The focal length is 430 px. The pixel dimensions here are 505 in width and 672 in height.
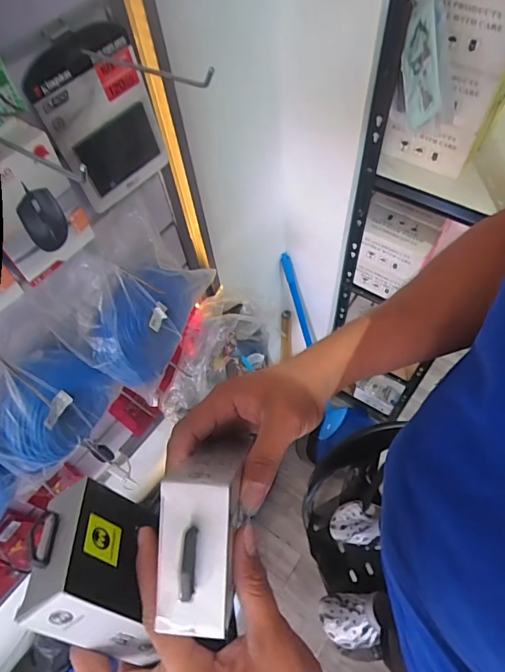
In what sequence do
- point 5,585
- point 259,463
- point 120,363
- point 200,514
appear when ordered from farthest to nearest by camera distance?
point 5,585
point 120,363
point 259,463
point 200,514

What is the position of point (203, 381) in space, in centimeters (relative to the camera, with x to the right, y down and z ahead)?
(-9.6, 8.8, 84.6)

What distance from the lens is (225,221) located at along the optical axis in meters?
1.024

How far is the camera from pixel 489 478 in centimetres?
20.7

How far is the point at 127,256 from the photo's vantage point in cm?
57.3

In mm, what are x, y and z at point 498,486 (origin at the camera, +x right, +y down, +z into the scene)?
(113, 69, 198)

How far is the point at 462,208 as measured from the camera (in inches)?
30.69

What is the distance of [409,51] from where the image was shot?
613 mm

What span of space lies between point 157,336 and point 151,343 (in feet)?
0.052

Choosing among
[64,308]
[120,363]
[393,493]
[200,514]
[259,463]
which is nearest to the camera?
[200,514]

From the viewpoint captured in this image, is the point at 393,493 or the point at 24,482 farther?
the point at 24,482

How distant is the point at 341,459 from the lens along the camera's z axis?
3.485ft

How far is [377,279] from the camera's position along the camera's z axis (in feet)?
3.471

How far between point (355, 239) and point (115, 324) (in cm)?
62.5

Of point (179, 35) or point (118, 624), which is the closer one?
point (118, 624)

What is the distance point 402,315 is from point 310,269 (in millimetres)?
809

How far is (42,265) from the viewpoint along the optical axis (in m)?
0.470

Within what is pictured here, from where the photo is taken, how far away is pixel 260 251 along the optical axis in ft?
3.639

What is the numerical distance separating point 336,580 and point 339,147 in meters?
1.083

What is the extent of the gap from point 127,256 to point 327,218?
23.87 inches

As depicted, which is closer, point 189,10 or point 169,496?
point 169,496

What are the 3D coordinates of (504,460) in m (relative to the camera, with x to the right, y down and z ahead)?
(0.114, 0.057, 0.196)

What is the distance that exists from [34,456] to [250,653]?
16.28 inches
